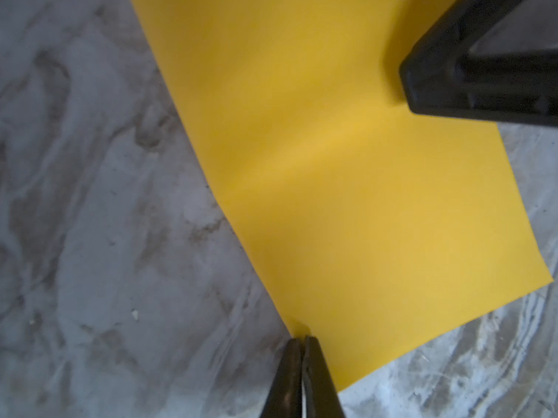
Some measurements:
What lateral offset do the fingertips have to make up to be aligned with the bright yellow-orange creased paper plane at [367, 197]? Answer: The lateral offset of the bright yellow-orange creased paper plane at [367, 197] from the gripper fingertips is 2.5 centimeters to the right.
Do the fingers need to come up or go down in the wrist cam's view to aim at the bright yellow-orange creased paper plane at [367, 197]? Answer: Pointing the TCP at the bright yellow-orange creased paper plane at [367, 197] means moving it in the image up.
In the approach direction, what's the distance between the fingertips and the bright yellow-orange creased paper plane at [367, 197]? Answer: The forward distance from the fingertips along the gripper's axis to the bright yellow-orange creased paper plane at [367, 197] is 2.1 centimeters.
